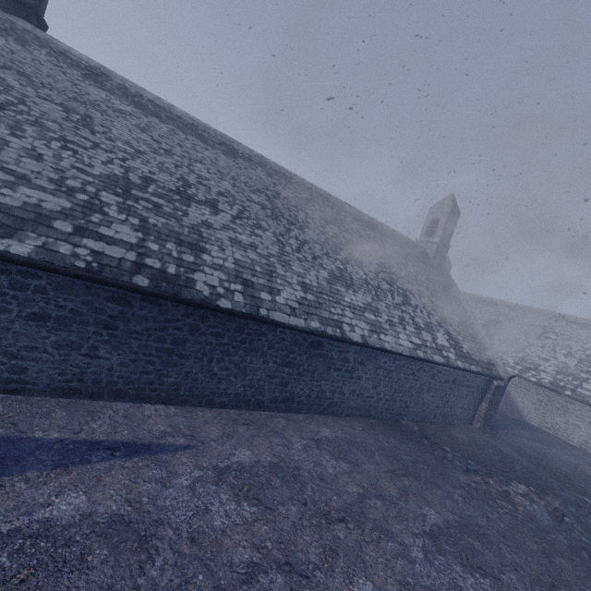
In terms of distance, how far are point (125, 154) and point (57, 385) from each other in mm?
6662

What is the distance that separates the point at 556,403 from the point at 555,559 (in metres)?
17.8

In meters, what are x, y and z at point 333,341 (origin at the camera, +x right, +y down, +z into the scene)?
(1.29, 1.54, 9.94)

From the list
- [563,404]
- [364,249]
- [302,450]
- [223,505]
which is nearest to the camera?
[223,505]

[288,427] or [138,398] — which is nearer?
[138,398]

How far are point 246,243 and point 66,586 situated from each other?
8.09 m

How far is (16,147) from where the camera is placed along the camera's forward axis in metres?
6.93

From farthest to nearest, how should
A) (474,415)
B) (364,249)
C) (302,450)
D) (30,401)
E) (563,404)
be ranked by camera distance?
(563,404) → (474,415) → (364,249) → (302,450) → (30,401)

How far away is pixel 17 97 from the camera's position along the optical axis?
7855 millimetres

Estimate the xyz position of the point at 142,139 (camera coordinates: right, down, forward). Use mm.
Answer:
(-5075, -5167, 9812)

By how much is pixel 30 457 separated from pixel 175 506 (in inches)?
99.5

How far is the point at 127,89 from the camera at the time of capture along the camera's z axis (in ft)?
35.7

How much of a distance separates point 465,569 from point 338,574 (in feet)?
9.71

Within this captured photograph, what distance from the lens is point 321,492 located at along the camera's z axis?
255 inches

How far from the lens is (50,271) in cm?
586

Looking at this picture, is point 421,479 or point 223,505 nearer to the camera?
point 223,505

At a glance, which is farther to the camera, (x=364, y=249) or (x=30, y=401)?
(x=364, y=249)

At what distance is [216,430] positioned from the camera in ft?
24.2

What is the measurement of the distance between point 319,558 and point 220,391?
4.59 meters

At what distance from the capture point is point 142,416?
6949 mm

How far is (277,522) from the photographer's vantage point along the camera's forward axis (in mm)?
5324

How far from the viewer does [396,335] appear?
11883 millimetres

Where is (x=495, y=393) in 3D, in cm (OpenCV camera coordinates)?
(1035, 509, 1530)
